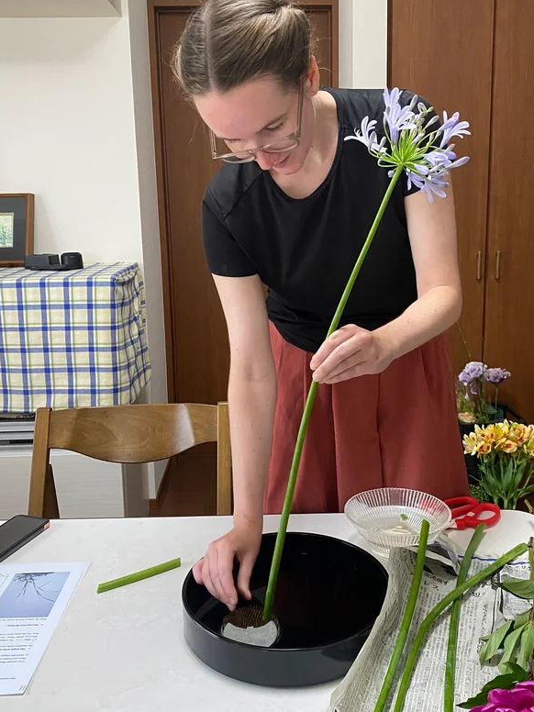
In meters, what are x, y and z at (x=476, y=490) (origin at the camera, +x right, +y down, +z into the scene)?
(0.68, 0.43, 2.26)

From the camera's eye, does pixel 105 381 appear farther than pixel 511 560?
Yes

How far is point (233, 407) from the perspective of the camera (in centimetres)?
113

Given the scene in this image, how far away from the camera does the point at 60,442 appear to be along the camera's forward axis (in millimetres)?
1407

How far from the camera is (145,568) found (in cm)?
100

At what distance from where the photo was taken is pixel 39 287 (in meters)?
2.30

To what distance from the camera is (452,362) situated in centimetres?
290

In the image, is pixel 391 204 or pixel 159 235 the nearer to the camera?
pixel 391 204

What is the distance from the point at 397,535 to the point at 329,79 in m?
2.71

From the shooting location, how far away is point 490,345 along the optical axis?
9.33 feet

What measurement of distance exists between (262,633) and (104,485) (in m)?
1.69

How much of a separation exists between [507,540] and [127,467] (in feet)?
5.48

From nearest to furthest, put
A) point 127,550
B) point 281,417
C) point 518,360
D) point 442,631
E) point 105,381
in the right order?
point 442,631 < point 127,550 < point 281,417 < point 105,381 < point 518,360

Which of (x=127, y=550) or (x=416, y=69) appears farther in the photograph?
(x=416, y=69)

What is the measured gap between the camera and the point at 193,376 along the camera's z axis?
3.39 metres

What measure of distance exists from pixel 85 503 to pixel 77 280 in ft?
2.50

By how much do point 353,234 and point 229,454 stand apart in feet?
1.69

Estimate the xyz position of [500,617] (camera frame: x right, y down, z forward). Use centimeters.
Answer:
(28, 31, 83)

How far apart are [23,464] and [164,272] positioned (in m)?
1.20

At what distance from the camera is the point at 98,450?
1.43 metres

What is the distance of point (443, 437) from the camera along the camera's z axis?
1263 mm

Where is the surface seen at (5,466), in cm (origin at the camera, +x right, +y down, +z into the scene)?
(-89, 38, 241)

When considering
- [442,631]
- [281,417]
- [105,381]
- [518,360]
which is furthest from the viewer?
[518,360]
